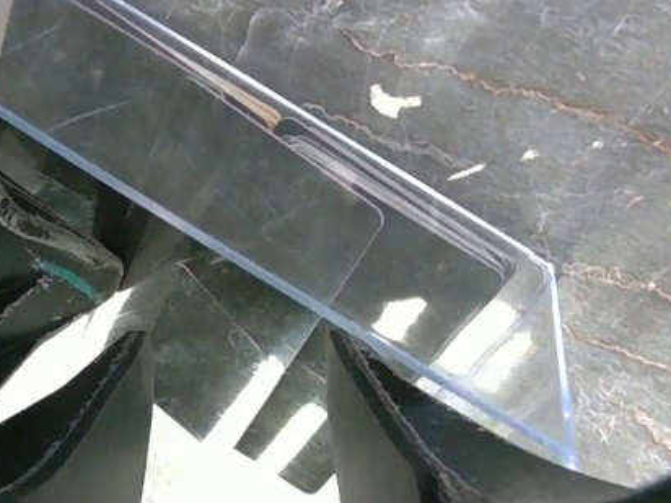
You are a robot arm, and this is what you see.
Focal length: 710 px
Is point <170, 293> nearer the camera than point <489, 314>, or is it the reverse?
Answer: point <489, 314>
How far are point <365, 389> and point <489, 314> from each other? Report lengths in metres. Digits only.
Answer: 0.06
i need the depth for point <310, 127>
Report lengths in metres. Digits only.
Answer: 0.16
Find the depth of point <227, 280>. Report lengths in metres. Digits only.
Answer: 0.18
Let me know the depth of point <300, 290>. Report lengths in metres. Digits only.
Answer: 0.15
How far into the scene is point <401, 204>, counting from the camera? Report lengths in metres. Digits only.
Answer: 0.16
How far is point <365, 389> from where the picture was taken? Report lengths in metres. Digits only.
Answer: 0.11
